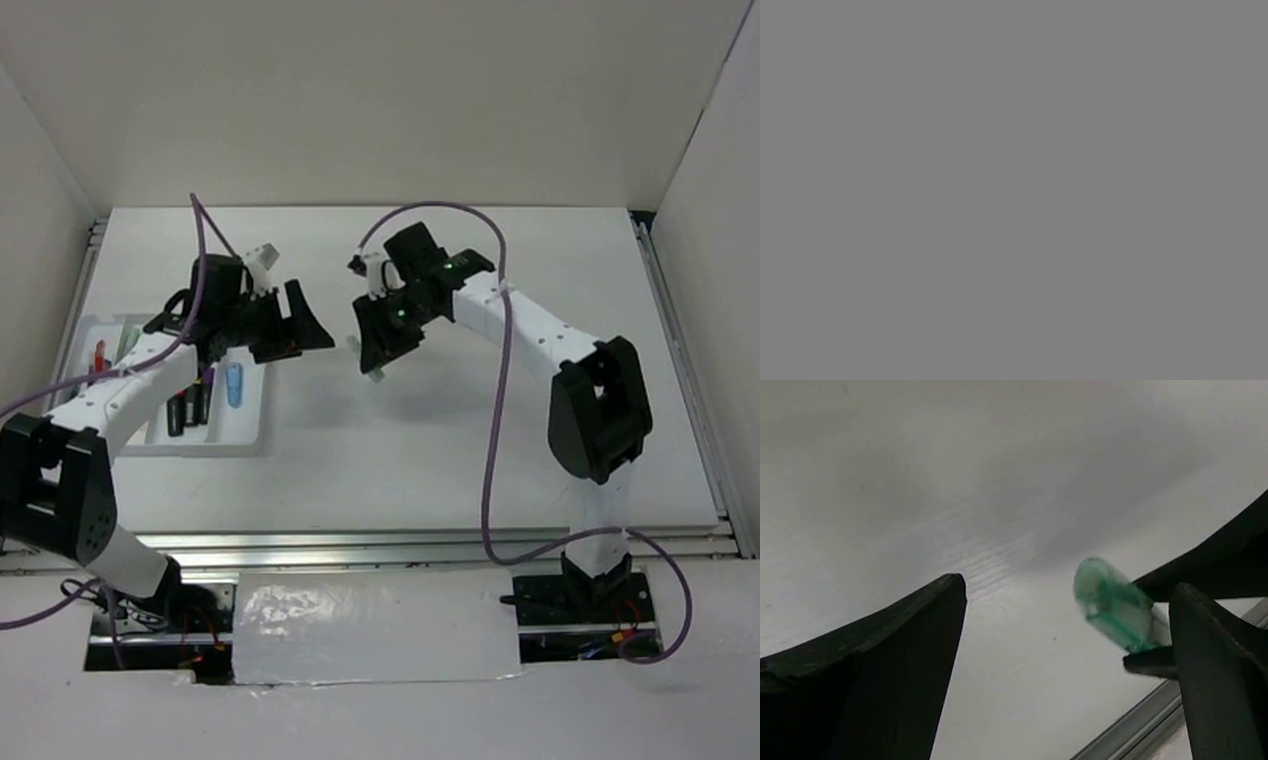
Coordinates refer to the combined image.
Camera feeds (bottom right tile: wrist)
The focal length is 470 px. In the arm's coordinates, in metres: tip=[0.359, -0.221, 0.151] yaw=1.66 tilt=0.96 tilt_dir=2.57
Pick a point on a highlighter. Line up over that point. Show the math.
Highlighter: at (1113, 604)
Spot straight below the gripper: (907, 531)
Gap right in the image ≈ 0.015 m
Gap up in the image ≈ -0.006 m
Image right, in the arm's axes = (cos(yaw), sin(yaw)) = (cos(1.66), sin(1.66)) = (-0.089, 0.996)
Image up, in the arm's axes = (-sin(yaw), cos(yaw)) = (-0.996, -0.089)
Move = gap right * image right + gap up * image up = 0.015 * (-0.089, 0.996) + (-0.006) * (-0.996, -0.089) = (0.005, 0.015) m
Target = tip + move = (0.359, -0.221) + (0.005, 0.015) = (0.364, -0.206) m
Length of the move = sqrt(0.005^2 + 0.015^2) = 0.016 m
Lined up already (within 0.02 m)? 0.016 < 0.02, so yes
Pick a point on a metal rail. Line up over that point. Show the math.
Metal rail: at (1107, 758)
Spot straight below the gripper: (907, 531)
Gap right in the image ≈ 0.161 m
Gap up in the image ≈ -0.217 m
Image right, in the arm's axes = (cos(yaw), sin(yaw)) = (cos(1.66), sin(1.66)) = (-0.089, 0.996)
Image up, in the arm's axes = (-sin(yaw), cos(yaw)) = (-0.996, -0.089)
Move = gap right * image right + gap up * image up = 0.161 * (-0.089, 0.996) + (-0.217) * (-0.996, -0.089) = (0.202, 0.180) m
Target = tip + move = (0.359, -0.221) + (0.202, 0.180) = (0.561, -0.041) m
Length of the move = sqrt(0.202^2 + 0.180^2) = 0.271 m
Lined up already (within 0.02 m)? 0.271 >= 0.02, so no
